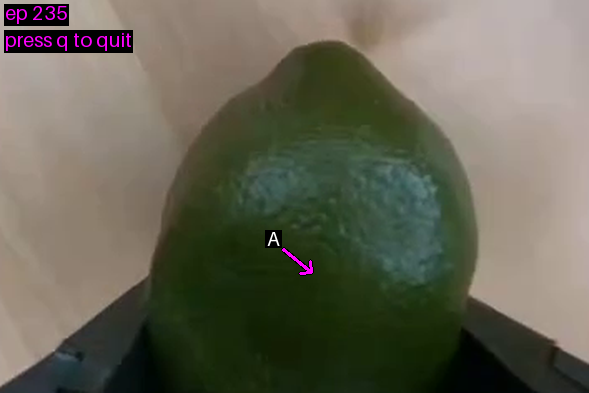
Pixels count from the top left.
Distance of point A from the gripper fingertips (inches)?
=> 1.6
